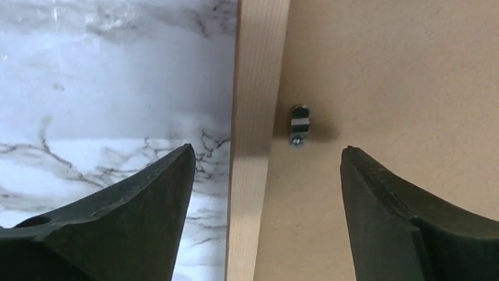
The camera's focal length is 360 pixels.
distance from fingertips to the small turn clip (inches) = 0.8
